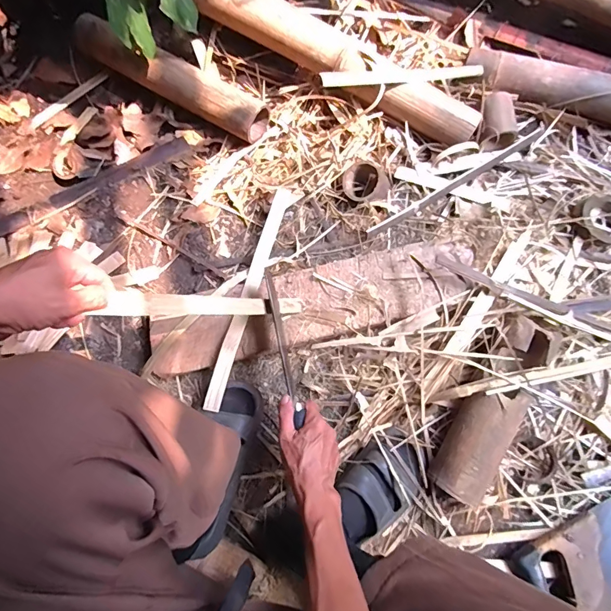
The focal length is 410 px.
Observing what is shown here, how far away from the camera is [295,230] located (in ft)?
2.45

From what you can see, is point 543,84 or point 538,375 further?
point 543,84

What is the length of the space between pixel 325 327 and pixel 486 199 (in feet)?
1.30

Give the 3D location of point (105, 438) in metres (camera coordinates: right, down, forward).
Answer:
(-0.100, 0.067, 0.205)

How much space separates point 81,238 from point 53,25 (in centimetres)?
54.1

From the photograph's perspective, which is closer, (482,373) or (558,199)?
(482,373)

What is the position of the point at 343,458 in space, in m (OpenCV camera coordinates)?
(0.062, 0.249, 0.664)

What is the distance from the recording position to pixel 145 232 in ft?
2.49

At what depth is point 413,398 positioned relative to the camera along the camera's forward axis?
659 millimetres

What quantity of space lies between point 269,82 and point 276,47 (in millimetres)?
68

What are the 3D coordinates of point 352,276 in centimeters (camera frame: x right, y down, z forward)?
(7.8, -4.8, 67.9)

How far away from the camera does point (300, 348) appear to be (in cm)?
69.1

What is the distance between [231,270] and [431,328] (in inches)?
14.08

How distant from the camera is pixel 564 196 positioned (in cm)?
74.1

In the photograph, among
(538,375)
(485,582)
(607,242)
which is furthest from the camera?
(607,242)

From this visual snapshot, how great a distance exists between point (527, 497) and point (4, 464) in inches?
27.58

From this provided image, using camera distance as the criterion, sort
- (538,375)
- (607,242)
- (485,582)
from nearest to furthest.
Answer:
(485,582) < (538,375) < (607,242)

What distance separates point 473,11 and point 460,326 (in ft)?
2.16

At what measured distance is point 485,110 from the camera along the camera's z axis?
74.8cm

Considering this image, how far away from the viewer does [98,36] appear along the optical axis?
813 mm

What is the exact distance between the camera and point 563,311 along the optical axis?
0.64 metres

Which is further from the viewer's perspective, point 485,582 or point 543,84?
point 543,84

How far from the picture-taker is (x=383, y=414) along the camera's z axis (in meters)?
0.66
